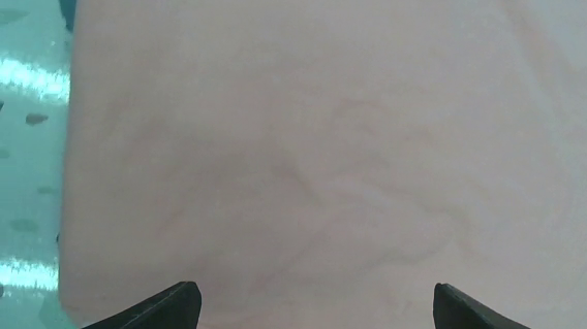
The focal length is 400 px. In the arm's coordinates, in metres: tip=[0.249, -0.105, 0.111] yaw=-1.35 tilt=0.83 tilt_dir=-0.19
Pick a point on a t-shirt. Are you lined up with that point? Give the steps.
T-shirt: pixel (352, 160)
Where the gripper would land, going straight down: (252, 250)
Gap right in the picture ≈ 0.066 m
Gap up in the picture ≈ 0.056 m
Picture right, in the arm's axes = (cos(yaw), sin(yaw)) = (cos(-1.35), sin(-1.35)) = (0.219, -0.976)
Picture up, in the arm's axes = (-sin(yaw), cos(yaw)) = (0.976, 0.219)
Move = gap right × picture right + gap up × picture up = 0.066 × (0.219, -0.976) + 0.056 × (0.976, 0.219) = (0.069, -0.052) m
Target = tip + move = (0.249, -0.105) + (0.069, -0.052) = (0.318, -0.157) m
Distance to move = √(0.069² + (-0.052)²) = 0.086 m
Lined up (within 0.02 m)? 0.086 ≥ 0.02, so no
